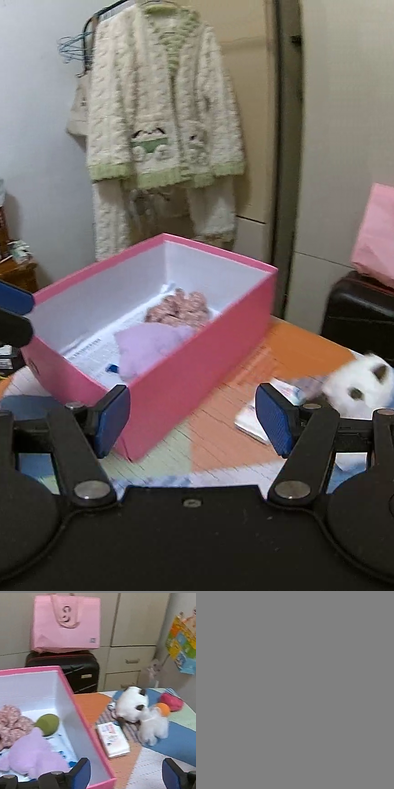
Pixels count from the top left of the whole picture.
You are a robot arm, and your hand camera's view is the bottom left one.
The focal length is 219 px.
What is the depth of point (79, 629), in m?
0.939
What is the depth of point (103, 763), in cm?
26.4
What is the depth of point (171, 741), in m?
0.471
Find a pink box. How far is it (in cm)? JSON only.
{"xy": [92, 748], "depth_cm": 29.2}
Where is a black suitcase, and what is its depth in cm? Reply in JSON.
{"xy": [81, 672], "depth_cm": 97.6}
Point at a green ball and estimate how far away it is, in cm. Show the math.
Pixel: (48, 723)
Opposite edges: (41, 715), (56, 732)
Size in the image = √((56 - 41)² + (732 - 715)²) = 23 px
True size ≈ 4.2 cm
Depth = focal length · true size / size in the image = 219 · 4.2 / 23 = 40.0 cm
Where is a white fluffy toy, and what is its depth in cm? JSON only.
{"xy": [155, 724], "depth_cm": 44.7}
